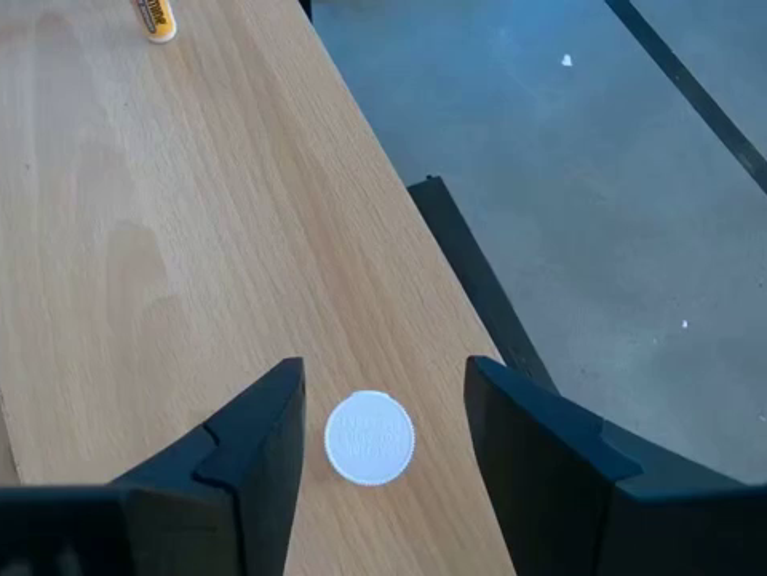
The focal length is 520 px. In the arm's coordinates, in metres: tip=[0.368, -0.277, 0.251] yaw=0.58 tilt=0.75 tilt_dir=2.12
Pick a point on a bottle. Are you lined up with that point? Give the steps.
Bottle: at (371, 439)
Where the gripper would land if it went straight down: (378, 411)
Gap right in the picture ≈ -0.003 m
Gap up in the picture ≈ -0.008 m
Picture right, in the arm's axes = (cos(yaw), sin(yaw)) = (cos(0.58), sin(0.58)) = (0.836, 0.548)
Picture up, in the arm's axes = (-sin(yaw), cos(yaw)) = (-0.548, 0.836)
Move = gap right × picture right + gap up × picture up = -0.003 × (0.836, 0.548) + (-0.008) × (-0.548, 0.836) = (0.002, -0.008) m
Goal = tip + move = (0.368, -0.277) + (0.002, -0.008) = (0.370, -0.285) m
Length of the move = √(0.002² + (-0.008)²) = 0.008 m
Lined up (within 0.02 m)? 0.008 < 0.02, so yes
